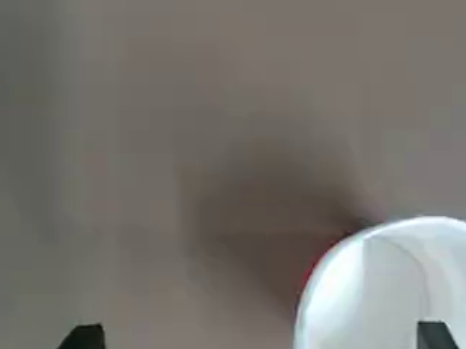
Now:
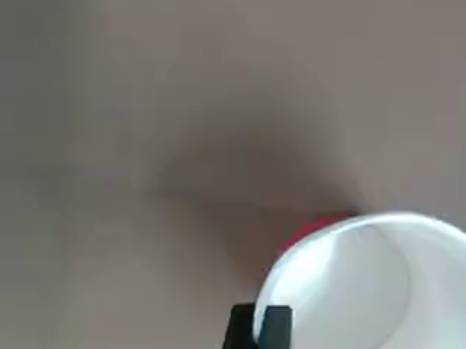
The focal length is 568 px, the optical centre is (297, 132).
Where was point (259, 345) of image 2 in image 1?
on the gripper
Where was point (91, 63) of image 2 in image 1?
[59, 142]
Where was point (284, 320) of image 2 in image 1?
on the gripper
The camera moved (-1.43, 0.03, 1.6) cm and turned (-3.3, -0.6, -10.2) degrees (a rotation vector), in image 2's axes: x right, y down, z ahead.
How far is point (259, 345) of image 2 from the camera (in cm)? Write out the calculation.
Same point in image 1: it moves with the camera, so can't triangulate
Depth by eye ≈ 12.7 cm
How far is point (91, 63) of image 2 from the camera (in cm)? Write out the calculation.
Same point in image 1: (59, 142)
Lens distortion: small
Corrected for the turn = (59, 142) rotated by (3.3, 0.6, 10.2) degrees = (70, 68)
Parallax in x = 70 - 91 = -21 px
Pixels from centre = 70 - 297 = -227 px
Depth = (focal length * move right - pixels from centre * move ahead) / parallax = (568 * (-1.43) - (-227) * 1.6) / (-21) = (-812.24 - (-363.2)) / (-21) = -449.04 / (-21) = 21.4 cm
